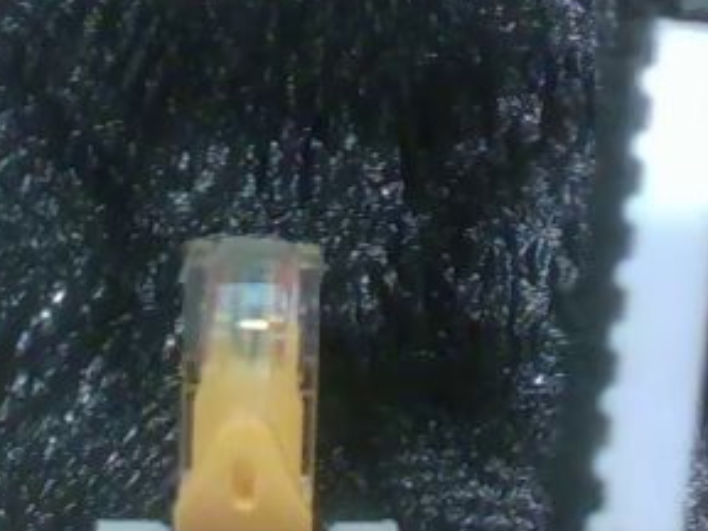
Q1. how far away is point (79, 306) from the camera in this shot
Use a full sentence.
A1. Point (79, 306) has a depth from the camera of 0.450m.

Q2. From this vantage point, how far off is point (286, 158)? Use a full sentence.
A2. Looking through the camera, point (286, 158) is about 0.455m away.

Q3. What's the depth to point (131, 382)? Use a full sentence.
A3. The distance from the camera to point (131, 382) is 0.443m.

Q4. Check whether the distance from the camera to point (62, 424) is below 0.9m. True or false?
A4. True

